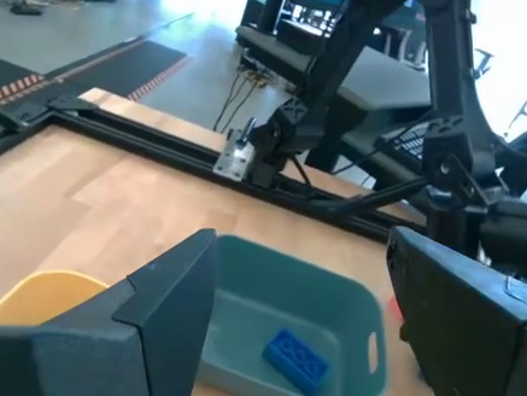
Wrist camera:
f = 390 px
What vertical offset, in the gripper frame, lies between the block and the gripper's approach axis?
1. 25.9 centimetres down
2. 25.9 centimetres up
1
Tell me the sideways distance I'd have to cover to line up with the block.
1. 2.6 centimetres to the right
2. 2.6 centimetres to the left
1
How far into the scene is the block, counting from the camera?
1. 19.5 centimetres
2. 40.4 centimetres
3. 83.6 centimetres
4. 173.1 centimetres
2
